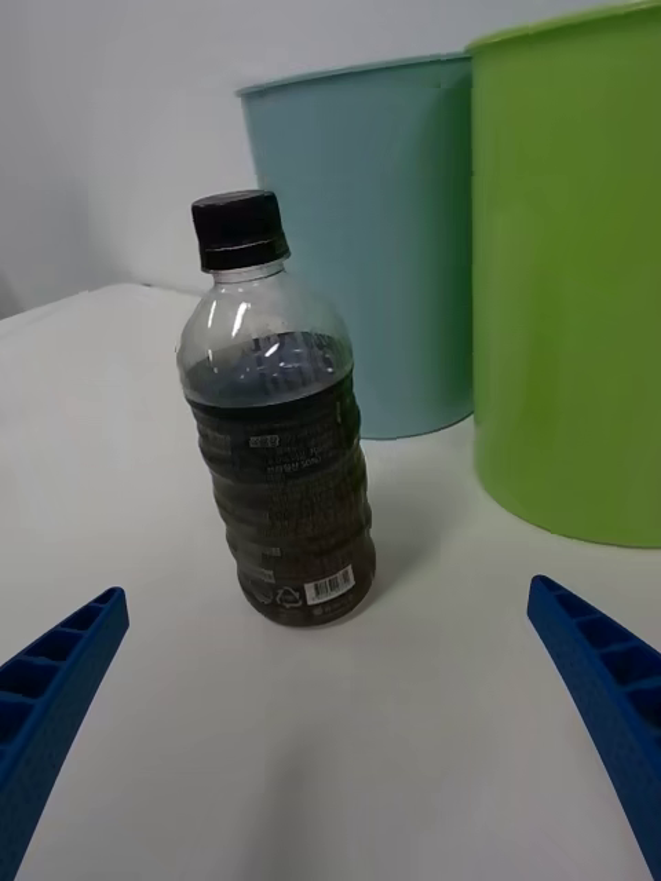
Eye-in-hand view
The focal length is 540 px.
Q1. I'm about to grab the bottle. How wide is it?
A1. 62 mm.

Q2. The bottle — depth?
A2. 191 mm.

